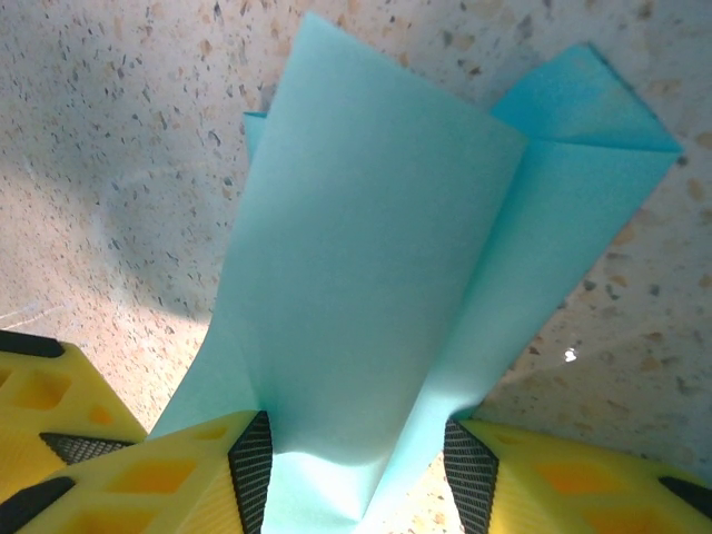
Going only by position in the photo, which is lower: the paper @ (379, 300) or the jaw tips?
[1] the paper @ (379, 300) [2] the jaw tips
2
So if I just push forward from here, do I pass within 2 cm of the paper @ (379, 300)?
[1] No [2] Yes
1
